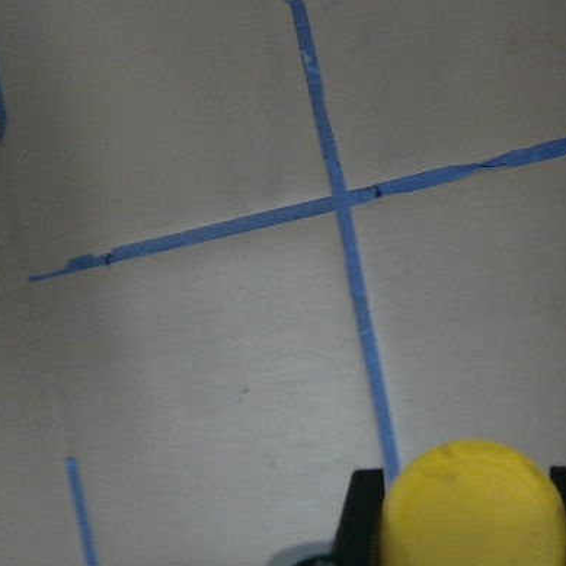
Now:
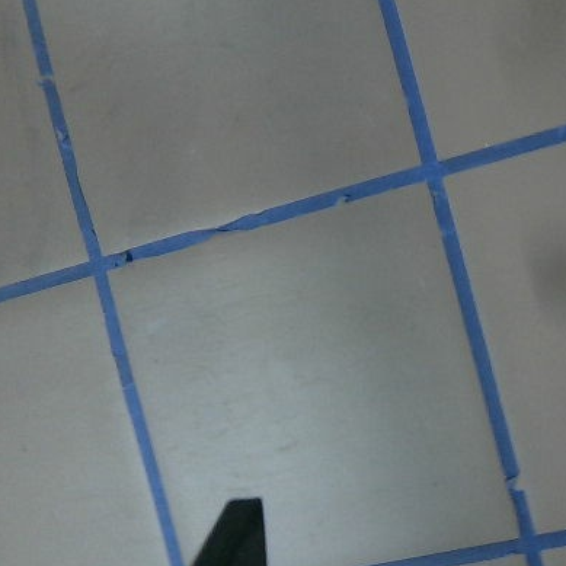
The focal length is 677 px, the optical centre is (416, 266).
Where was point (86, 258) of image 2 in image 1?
[329, 192]
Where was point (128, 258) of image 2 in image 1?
[376, 193]
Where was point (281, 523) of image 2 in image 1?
hidden
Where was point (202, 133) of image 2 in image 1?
[469, 57]
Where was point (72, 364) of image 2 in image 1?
[305, 304]
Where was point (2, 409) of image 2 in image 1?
[226, 347]
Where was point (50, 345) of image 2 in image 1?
[282, 283]
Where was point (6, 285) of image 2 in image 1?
[238, 217]
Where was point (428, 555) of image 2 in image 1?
out of view
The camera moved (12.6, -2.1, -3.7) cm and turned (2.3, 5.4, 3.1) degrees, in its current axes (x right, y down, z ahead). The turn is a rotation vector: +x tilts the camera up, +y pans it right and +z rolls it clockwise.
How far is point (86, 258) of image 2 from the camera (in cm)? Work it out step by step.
Match in image 1: (329, 192)
Lens distortion: small
With the camera's turn undone = (329, 192) rotated by (-2.3, -5.4, -3.1) degrees = (260, 225)
Shift in x = 260 - 86 = 174 px
Pixels from centre = 260 - 416 = -156 px
Depth = (focal length * move right - pixels from centre * move ahead) / shift = (677 * 12.6 - (-156) * (-3.7)) / 174 = (8530.2 - 577.2) / 174 = 7953 / 174 = 45.7 cm
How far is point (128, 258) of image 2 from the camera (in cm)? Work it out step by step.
Match in image 1: (376, 193)
Lens distortion: small
With the camera's turn undone = (376, 193) rotated by (-2.3, -5.4, -3.1) degrees = (308, 224)
Shift in x = 308 - 128 = 180 px
Pixels from centre = 308 - 416 = -108 px
Depth = (focal length * move right - pixels from centre * move ahead) / shift = (677 * 12.6 - (-108) * (-3.7)) / 180 = (8530.2 - 399.6) / 180 = 8130.6 / 180 = 45.2 cm
